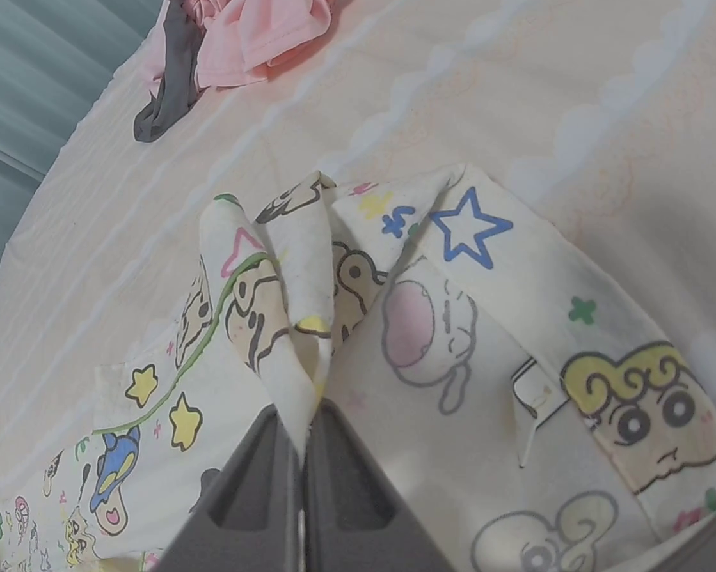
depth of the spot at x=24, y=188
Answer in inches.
39.3 in
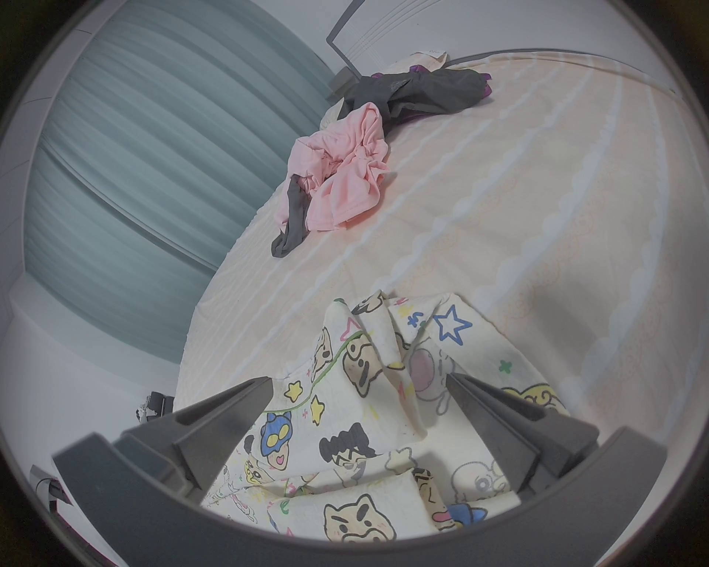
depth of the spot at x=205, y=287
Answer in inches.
56.7 in
